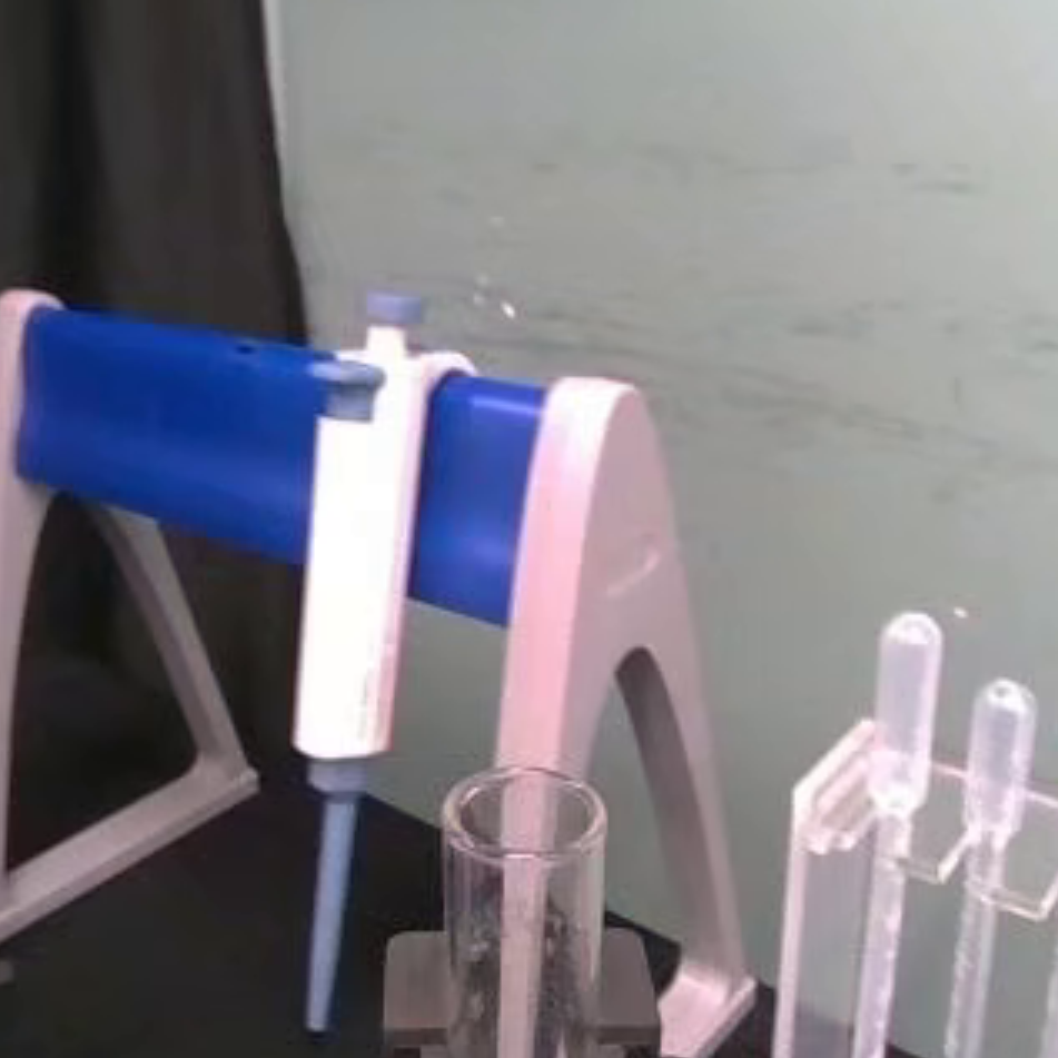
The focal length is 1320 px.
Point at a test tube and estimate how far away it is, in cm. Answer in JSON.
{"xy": [522, 829], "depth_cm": 14.4}
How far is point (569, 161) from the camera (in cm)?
80.7
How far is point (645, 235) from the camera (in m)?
0.790
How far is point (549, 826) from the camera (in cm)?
14.4
